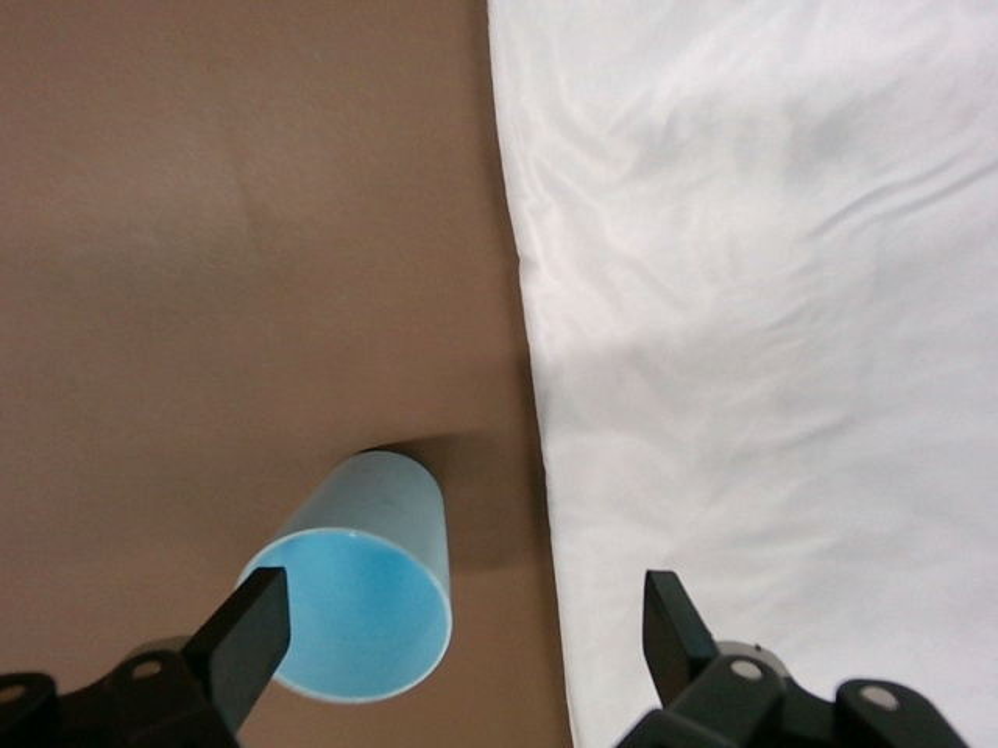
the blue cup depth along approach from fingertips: 0.084m
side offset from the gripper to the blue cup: 0.048m to the left
